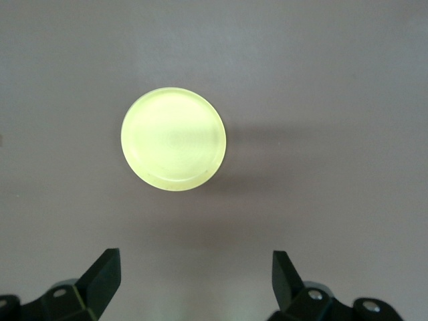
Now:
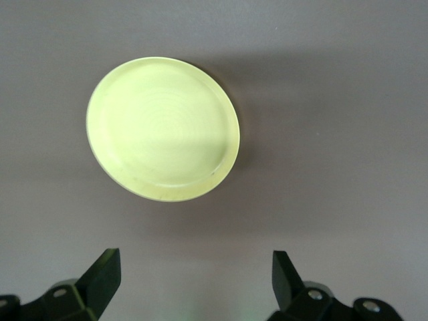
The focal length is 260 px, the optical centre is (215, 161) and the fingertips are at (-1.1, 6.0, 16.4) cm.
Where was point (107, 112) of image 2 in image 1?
[135, 123]
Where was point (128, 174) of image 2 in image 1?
[144, 170]
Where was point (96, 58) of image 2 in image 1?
[133, 88]
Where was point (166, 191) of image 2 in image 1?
[172, 184]
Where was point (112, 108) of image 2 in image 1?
[139, 121]
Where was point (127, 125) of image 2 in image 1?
[148, 134]
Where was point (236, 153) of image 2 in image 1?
[223, 156]
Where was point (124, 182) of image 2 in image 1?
[140, 176]
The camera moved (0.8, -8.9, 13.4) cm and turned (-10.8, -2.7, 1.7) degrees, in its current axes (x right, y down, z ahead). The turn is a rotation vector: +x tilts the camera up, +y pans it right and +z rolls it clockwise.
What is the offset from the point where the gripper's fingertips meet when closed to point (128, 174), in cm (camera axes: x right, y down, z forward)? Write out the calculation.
In image 1: (144, 170)
Lens distortion: small
With the camera's turn undone = (144, 170) rotated by (10.8, 2.7, -1.7) degrees = (156, 123)
Disparity in y = 123 - 174 = -51 px
Pixels from centre = 123 - 161 = -38 px
Depth = (focal length · move down - pixels from centre · move ahead) / disparity = (260 · (-8.9) - (-38) · 13.4) / (-51) = (-2314 - (-509.2)) / (-51) = -1804.8 / (-51) = 35.4 cm
Right of the camera ≈ -12.0 cm
Down from the camera ≈ 1.7 cm
Offset = (right, down, depth) - fingertips = (-12.0, 1.7, 35.4) - (-1.1, 6.0, 16.4) = (-10.9, -4.3, 19.0) cm
Between the fingers? no
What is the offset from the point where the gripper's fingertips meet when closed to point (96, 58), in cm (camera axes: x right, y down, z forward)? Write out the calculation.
In image 1: (133, 88)
Lens distortion: small
With the camera's turn undone = (133, 88) rotated by (10.8, 2.7, -1.7) degrees = (138, 36)
Disparity in x = 138 - 96 = 42 px
Pixels from centre = 138 - 215 = -77 px
Depth = (focal length · move right - pixels from centre · move ahead) / disparity = (260 · 0.8 - (-77) · 13.4) / 42 = (208 - (-1031.8)) / 42 = 1239.8 / 42 = 29.5 cm
Right of the camera ≈ -13.7 cm
Down from the camera ≈ -11.8 cm
Offset = (right, down, depth) - fingertips = (-13.7, -11.8, 29.5) - (-1.1, 6.0, 16.4) = (-12.6, -17.8, 13.1) cm
Between the fingers? no
